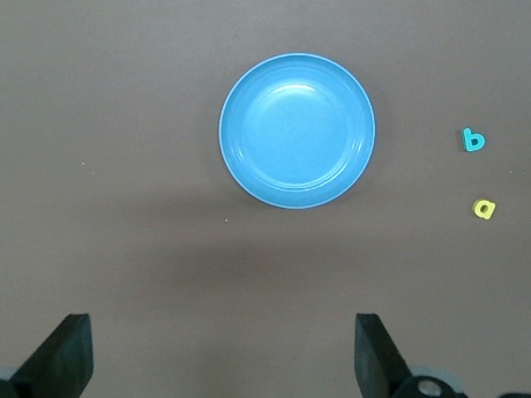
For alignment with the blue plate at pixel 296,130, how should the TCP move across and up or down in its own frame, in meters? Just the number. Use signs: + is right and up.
+0.066, +0.057

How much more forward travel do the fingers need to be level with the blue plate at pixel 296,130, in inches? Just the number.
16.7

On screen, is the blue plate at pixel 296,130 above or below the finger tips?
above

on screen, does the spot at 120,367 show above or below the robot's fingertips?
below

